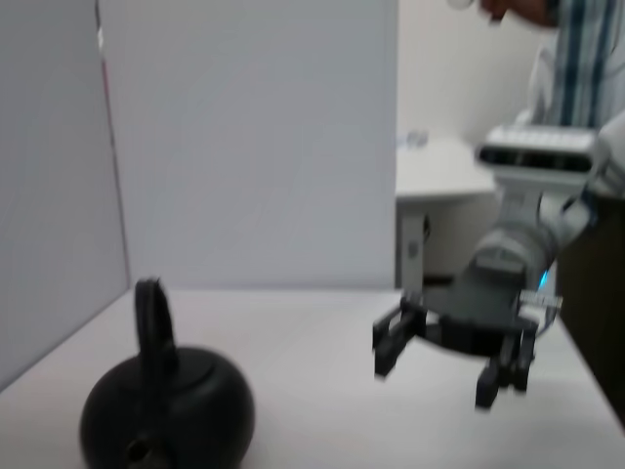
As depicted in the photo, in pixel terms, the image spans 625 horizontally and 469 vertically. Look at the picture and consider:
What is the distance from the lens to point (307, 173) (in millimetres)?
828

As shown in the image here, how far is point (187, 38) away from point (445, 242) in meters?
1.566

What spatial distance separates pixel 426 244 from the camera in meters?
2.175

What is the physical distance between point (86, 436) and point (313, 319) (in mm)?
374

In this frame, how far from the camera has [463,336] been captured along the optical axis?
1.374 feet

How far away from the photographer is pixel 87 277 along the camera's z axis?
0.790 metres

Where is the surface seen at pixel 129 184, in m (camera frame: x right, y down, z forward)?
(-0.257, -0.077, 0.870)

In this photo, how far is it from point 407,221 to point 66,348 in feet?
4.345

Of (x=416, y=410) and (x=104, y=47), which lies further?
(x=104, y=47)

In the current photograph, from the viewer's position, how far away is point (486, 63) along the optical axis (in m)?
2.696

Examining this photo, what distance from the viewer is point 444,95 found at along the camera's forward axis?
2.762m

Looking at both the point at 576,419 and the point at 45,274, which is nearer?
the point at 576,419

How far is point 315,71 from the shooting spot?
784 millimetres

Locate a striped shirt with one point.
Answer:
(576, 59)

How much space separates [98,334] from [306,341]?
26.7cm

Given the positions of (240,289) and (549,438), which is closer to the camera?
(549,438)

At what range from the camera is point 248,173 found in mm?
841

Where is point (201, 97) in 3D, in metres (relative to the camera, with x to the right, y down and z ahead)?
(-0.143, -0.191, 0.817)
